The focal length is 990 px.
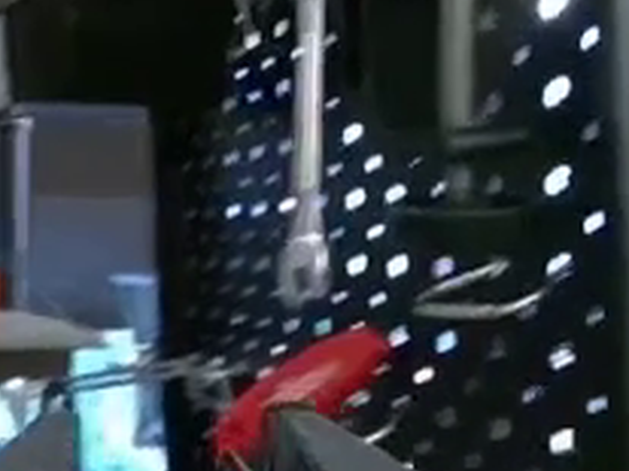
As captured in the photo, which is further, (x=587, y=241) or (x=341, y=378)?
(x=341, y=378)

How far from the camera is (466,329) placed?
334 millimetres

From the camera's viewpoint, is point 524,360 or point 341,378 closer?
point 524,360

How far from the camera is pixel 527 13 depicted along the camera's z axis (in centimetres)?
29.8

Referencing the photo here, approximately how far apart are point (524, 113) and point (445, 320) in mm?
79

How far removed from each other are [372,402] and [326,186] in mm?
90

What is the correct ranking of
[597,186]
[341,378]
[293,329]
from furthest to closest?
[293,329] → [341,378] → [597,186]

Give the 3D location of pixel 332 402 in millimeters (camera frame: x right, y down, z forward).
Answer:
(5, 62, 373)

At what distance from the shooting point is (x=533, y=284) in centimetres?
30.7

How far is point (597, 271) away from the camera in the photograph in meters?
0.29

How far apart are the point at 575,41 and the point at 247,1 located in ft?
0.65

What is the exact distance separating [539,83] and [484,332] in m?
0.08

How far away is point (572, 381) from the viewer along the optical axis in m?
0.29

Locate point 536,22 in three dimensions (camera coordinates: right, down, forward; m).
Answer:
(0.059, -0.059, 0.297)

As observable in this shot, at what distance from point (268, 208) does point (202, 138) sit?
0.08 meters

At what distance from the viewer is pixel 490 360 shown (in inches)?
12.71

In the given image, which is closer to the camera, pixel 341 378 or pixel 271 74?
pixel 341 378

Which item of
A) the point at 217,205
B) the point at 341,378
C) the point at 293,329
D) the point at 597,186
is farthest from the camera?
the point at 217,205

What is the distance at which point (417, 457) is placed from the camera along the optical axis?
0.35 metres

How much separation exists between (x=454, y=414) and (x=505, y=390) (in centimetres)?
2.5

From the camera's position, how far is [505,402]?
1.038ft

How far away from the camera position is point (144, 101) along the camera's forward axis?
0.45 metres

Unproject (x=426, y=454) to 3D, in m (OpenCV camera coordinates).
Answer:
(0.036, 0.074, 0.346)
